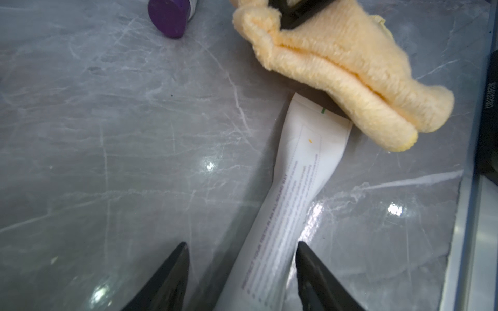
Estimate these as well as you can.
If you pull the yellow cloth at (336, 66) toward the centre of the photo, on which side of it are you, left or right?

Left

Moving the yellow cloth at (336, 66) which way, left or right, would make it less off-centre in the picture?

Left

